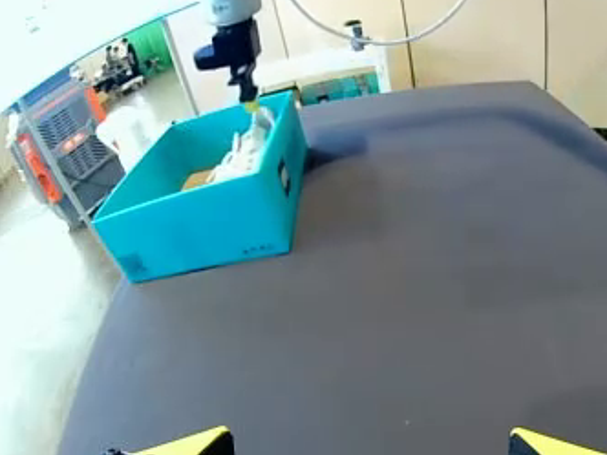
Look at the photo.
Query: Find the distance between the surface at (x=525, y=335) and the surface at (x=97, y=285). Round it. Spell it out.
Result: Eight feet.
Query: What is the distance between the camera and the surface at (x=525, y=335)? Round it. Spell it out.
Result: One foot.
Query: Pick the nearer of the surface at (x=85, y=205) and the surface at (x=267, y=35).
Result: The surface at (x=267, y=35).
Query: Looking from the camera, how much further away is the surface at (x=95, y=169) than the surface at (x=59, y=293)? Round it. Spell it out.
Result: Two feet.
